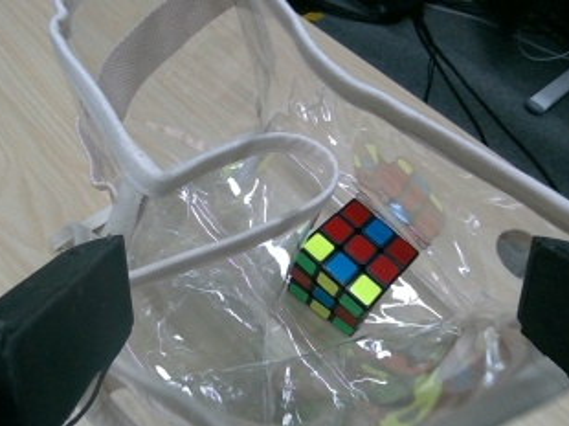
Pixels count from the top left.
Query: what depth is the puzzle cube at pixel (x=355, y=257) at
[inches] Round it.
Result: 9 inches.
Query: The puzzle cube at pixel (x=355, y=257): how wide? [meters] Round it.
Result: 0.05 meters.
